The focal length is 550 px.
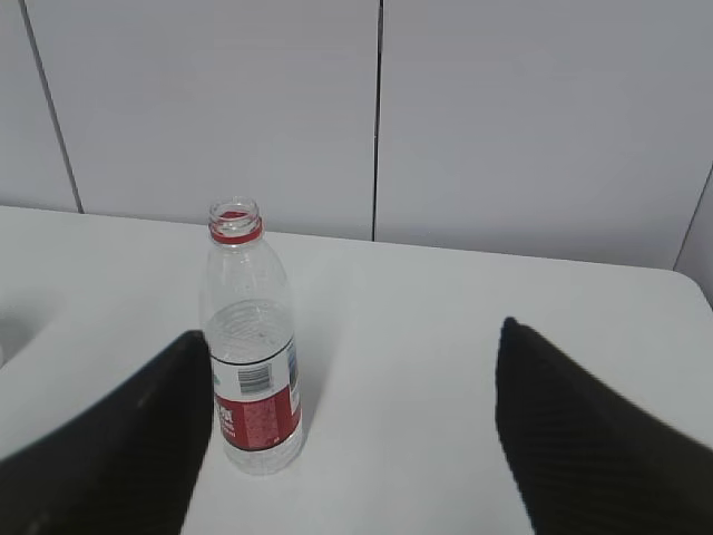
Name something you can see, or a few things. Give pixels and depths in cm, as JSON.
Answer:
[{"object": "bottle", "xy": [251, 346], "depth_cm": 35.4}]

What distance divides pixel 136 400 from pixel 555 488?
0.235ft

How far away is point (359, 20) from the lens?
1.892 ft

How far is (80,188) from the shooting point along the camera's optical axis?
751 millimetres

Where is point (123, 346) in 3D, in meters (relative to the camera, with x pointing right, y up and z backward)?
(-0.234, -0.098, -0.545)

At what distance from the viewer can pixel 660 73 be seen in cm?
57.3

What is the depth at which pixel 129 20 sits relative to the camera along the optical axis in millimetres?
613

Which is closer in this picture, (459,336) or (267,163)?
(459,336)

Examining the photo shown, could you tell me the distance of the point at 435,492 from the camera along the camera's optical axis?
420 millimetres

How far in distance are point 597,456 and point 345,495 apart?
37.2 cm

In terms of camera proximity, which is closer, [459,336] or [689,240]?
[459,336]

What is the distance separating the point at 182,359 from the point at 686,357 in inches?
22.64

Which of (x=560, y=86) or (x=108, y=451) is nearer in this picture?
(x=108, y=451)

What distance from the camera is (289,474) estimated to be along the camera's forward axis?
430mm

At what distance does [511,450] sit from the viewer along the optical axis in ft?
0.375

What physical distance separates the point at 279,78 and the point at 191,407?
0.567 m

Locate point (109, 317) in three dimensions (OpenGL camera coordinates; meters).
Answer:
(-0.263, -0.074, -0.581)

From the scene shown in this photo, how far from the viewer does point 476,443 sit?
0.456 m
